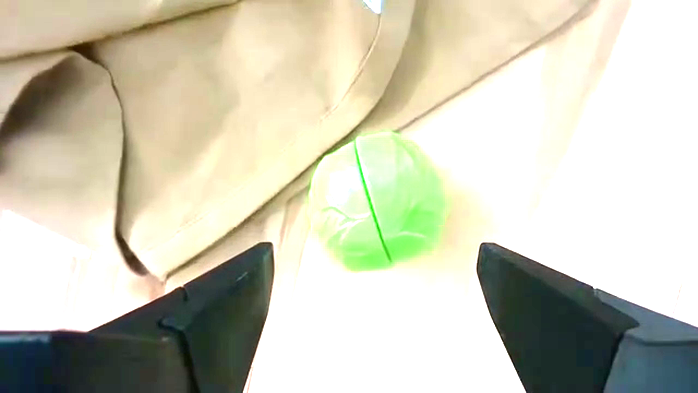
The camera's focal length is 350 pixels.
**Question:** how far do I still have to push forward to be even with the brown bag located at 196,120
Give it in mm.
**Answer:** 54 mm

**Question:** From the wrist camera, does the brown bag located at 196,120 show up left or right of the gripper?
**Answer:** left

